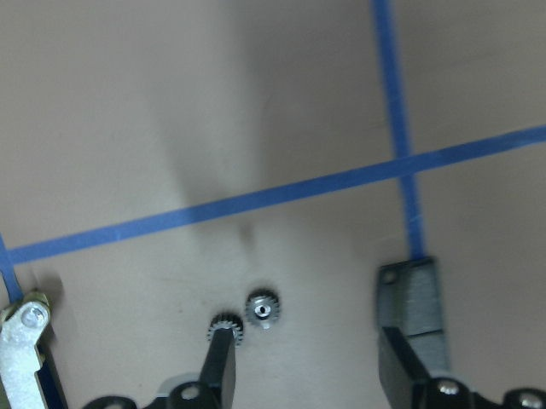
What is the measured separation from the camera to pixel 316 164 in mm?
236

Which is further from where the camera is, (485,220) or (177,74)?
(485,220)

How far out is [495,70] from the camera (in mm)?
229

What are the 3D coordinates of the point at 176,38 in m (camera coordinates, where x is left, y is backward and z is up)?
(0.057, -0.220, 0.091)

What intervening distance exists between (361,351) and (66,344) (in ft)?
0.611

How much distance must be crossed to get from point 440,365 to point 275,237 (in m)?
0.132

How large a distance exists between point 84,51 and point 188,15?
6.0 centimetres

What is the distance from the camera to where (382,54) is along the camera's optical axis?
8.82 inches

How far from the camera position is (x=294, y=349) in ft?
0.847

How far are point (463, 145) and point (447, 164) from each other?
0.047 feet

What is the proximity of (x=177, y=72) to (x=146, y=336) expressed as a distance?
16.2cm

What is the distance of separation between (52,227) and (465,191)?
0.246 metres

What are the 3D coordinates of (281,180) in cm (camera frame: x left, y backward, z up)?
(-0.1, -23.7, 1.4)

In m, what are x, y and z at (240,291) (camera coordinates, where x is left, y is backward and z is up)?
(0.025, -0.248, -0.055)

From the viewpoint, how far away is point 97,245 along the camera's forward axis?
0.778 feet

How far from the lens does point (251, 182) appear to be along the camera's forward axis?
9.32 inches

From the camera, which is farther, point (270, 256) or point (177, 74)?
point (270, 256)

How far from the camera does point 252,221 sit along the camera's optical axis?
0.239m

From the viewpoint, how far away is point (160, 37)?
0.219 m

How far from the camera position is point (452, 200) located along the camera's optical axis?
9.53 inches
